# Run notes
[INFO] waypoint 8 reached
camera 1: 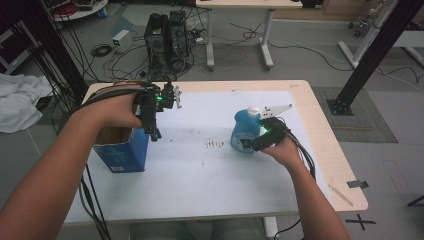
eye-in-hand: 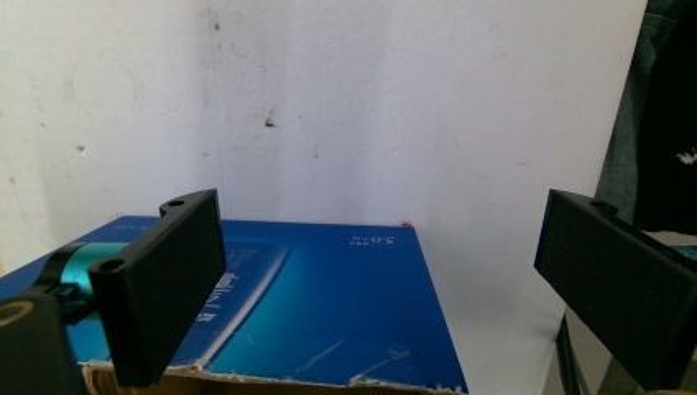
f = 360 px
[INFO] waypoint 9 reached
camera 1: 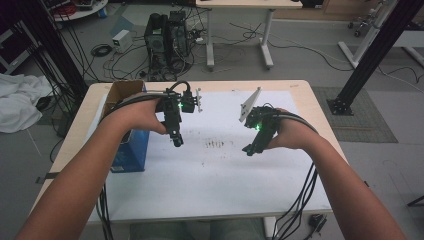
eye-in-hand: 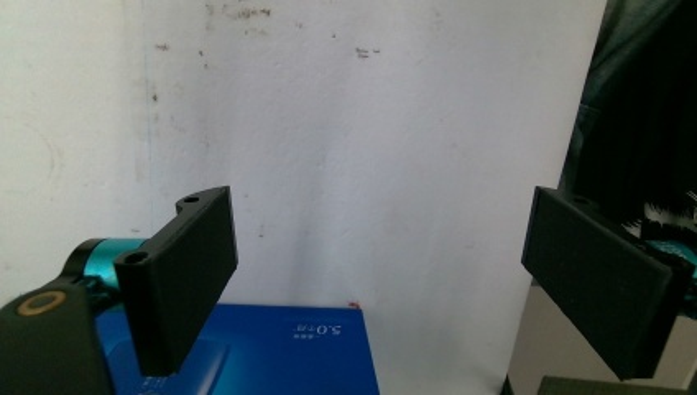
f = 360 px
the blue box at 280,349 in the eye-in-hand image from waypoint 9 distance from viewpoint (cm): 23.0
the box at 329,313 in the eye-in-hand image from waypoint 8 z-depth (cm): 18.1
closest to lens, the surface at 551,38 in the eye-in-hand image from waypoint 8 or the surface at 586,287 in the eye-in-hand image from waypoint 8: surface at 586,287 in the eye-in-hand image from waypoint 8
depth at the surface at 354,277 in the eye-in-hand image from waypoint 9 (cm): 28.0
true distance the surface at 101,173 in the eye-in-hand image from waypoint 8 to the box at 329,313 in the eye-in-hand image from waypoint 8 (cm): 23.6
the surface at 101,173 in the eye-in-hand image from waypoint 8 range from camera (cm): 29.1
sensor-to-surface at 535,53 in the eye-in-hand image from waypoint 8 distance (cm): 25.3
